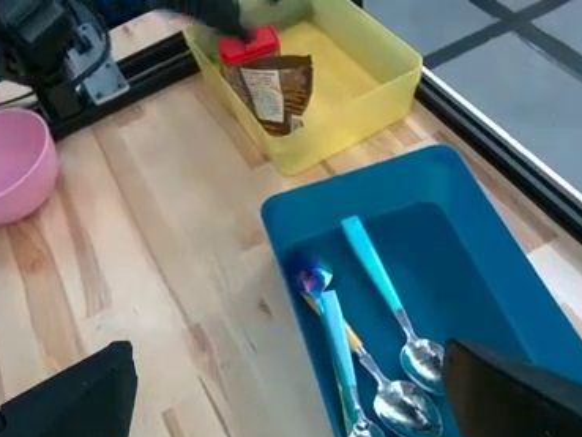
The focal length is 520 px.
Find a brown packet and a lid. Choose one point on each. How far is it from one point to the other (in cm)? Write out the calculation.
Brown packet: at (273, 79), depth ≈ 51.1 cm
Lid: at (237, 52), depth ≈ 52.7 cm
Gap across the image ≈ 5.0 cm
Depth gap = 52.7 - 51.1 = 1.6 cm
Total distance = √(gap across the image² + depth gap²) = √(5.0² + 1.6²) = 5.2 cm
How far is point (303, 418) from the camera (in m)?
0.430
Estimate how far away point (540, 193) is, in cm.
48.5
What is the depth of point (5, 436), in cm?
6.6
